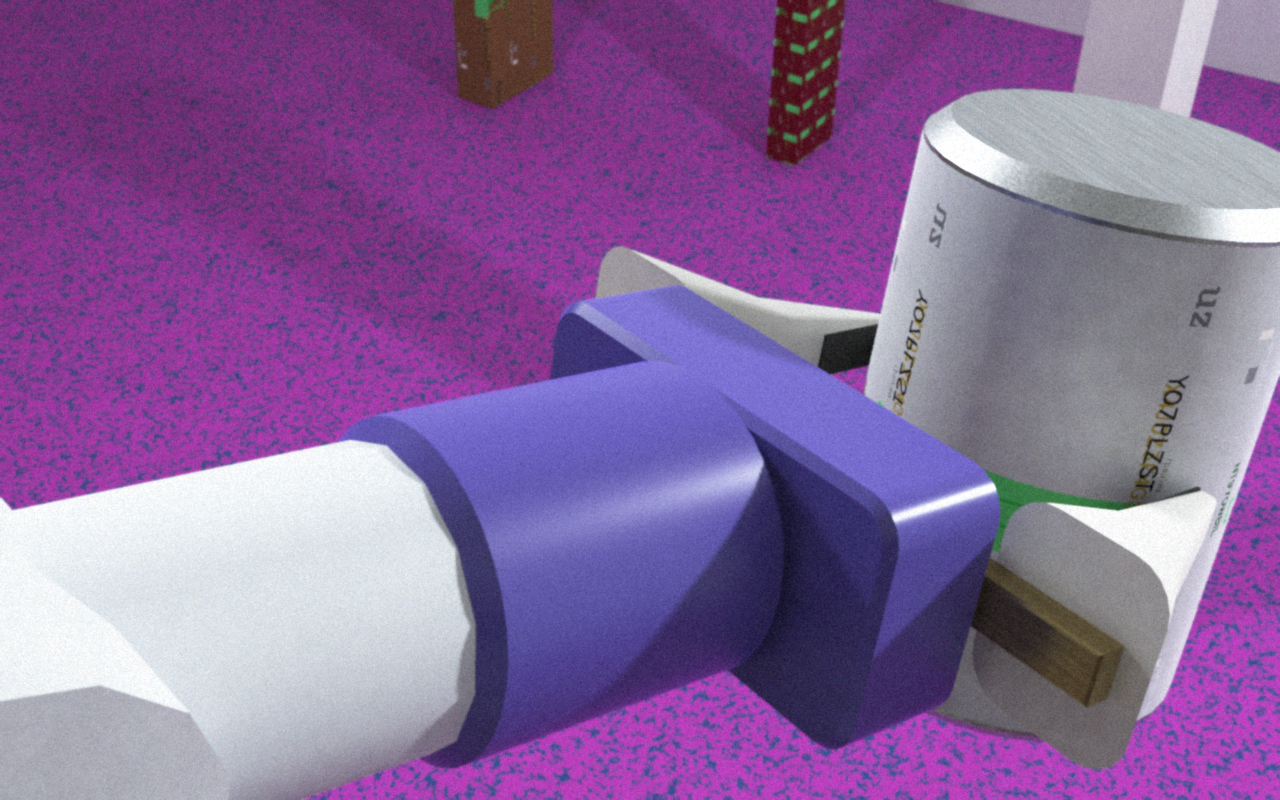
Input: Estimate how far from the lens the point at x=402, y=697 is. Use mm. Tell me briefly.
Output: Around 209 mm.
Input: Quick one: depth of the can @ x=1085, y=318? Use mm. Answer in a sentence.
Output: It's 275 mm away.
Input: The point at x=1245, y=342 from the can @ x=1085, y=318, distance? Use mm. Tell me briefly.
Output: Looks like 29 mm.
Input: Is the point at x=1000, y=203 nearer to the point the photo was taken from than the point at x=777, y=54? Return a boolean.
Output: true
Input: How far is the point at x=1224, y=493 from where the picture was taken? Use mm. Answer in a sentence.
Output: The point at x=1224, y=493 sits about 300 mm away.
